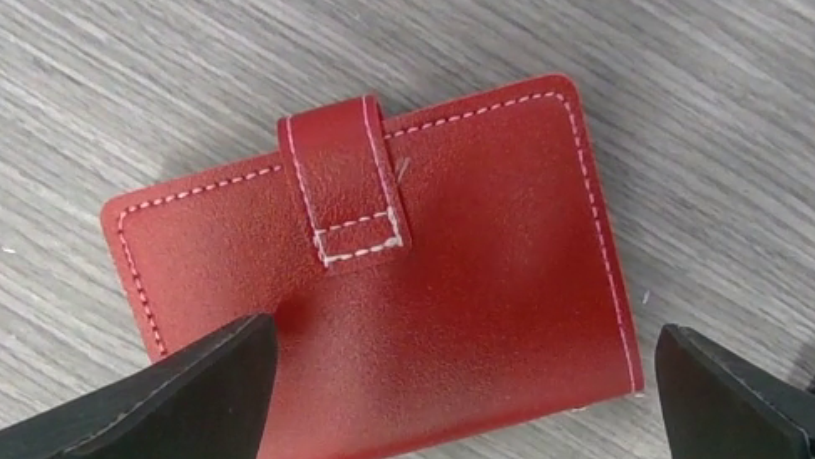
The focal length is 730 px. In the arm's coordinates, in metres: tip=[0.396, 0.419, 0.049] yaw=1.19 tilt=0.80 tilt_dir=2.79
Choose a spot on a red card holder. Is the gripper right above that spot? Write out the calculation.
Red card holder: at (427, 267)
Going straight down, the gripper lands at: (460, 327)
Offset right in the image ≈ -0.007 m
Offset up in the image ≈ 0.013 m
Image right, in the arm's axes = (cos(yaw), sin(yaw)) = (cos(1.19), sin(1.19)) = (0.372, 0.928)
Image up, in the arm's axes = (-sin(yaw), cos(yaw)) = (-0.928, 0.372)
Move = offset right × image right + offset up × image up = -0.007 × (0.372, 0.928) + 0.013 × (-0.928, 0.372) = (-0.015, -0.002) m
New position = tip + move = (0.396, 0.419) + (-0.015, -0.002) = (0.381, 0.417) m
Distance to move = √((-0.015)² + (-0.002)²) = 0.015 m
Lined up (within 0.02 m)? 0.015 < 0.02, so yes
